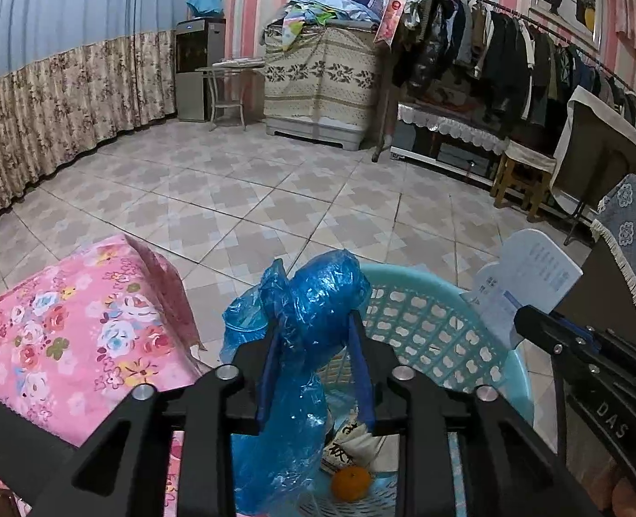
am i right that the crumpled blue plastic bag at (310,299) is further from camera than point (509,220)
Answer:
no
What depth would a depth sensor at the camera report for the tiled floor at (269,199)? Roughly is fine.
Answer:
1262 mm or so.
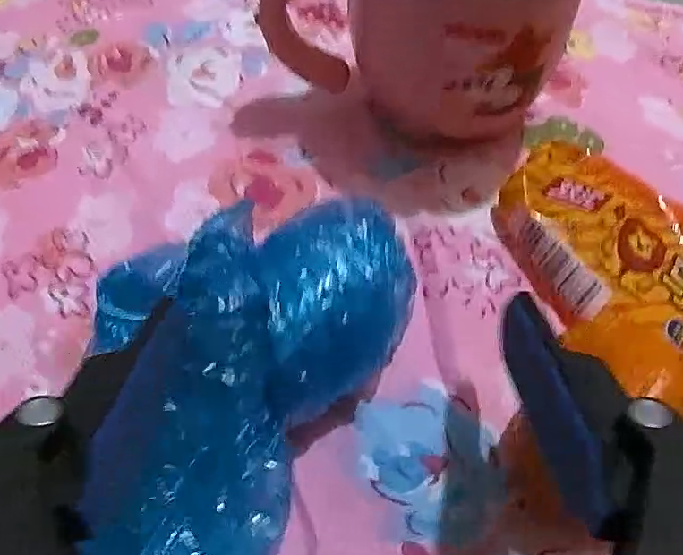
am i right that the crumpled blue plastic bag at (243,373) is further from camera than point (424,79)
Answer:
no
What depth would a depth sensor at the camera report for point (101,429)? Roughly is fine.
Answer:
75 mm or so.
